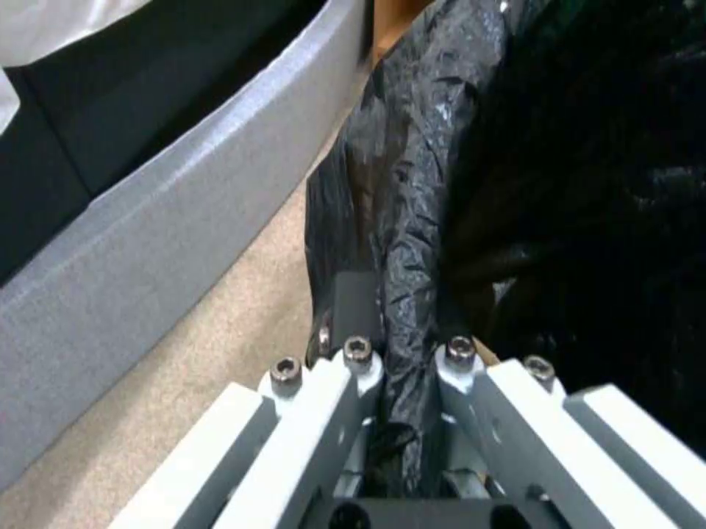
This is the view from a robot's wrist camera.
The photo places the black bag liner at (412, 220) at a depth of 10.8 centimeters.
The segment joining the black bag liner at (412, 220) and point (35, 419) has a length of 52.7 centimeters.
As the crow flies, point (381, 142) to point (122, 439) is 50.1 centimeters.
